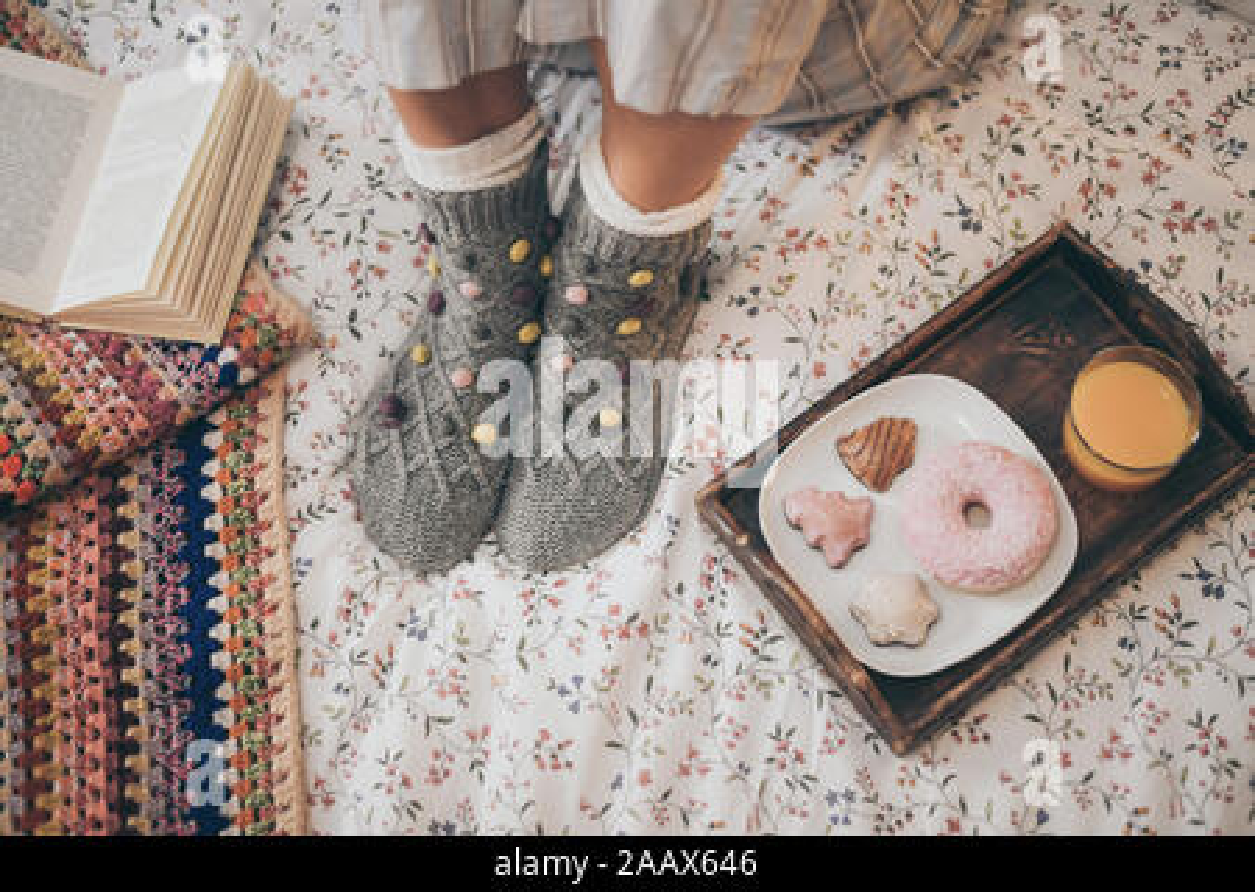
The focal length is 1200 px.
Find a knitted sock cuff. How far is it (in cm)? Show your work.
Pixel: (626, 241)
Opposite edges: (564, 224), (698, 252)
Apparent size = √((698 − 564)² + (252 − 224)²) = 137 px
Real size ≈ 7.7 cm
Depth = focal length × real size / apparent size = 1200 × 7.7 / 137 = 67.4 cm
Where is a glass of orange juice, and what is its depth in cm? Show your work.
Pixel: (1130, 416)
Opposite edges: (1094, 483), (1164, 355)
Apparent size = √((1164 − 1094)² + (483 − 355)²) = 146 px
Real size ≈ 8.6 cm
Depth = focal length × real size / apparent size = 1200 × 8.6 / 146 = 70.7 cm
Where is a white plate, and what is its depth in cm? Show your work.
Pixel: (885, 544)
Opposite edges: (849, 402), (969, 656)
Apparent size = √((969 − 849)² + (656 − 402)²) = 281 px
Real size ≈ 16.9 cm
Depth = focal length × real size / apparent size = 1200 × 16.9 / 281 = 72.2 cm
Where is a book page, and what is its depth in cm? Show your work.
Pixel: (138, 185)
Opposite edges: (87, 302), (185, 73)
Apparent size = √((185 − 87)² + (302 − 73)²) = 249 px
Real size ≈ 16.2 cm
Depth = focal length × real size / apparent size = 1200 × 16.2 / 249 = 78.1 cm
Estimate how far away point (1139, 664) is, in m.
0.717
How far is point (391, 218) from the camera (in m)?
0.832
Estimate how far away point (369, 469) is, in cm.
76.3
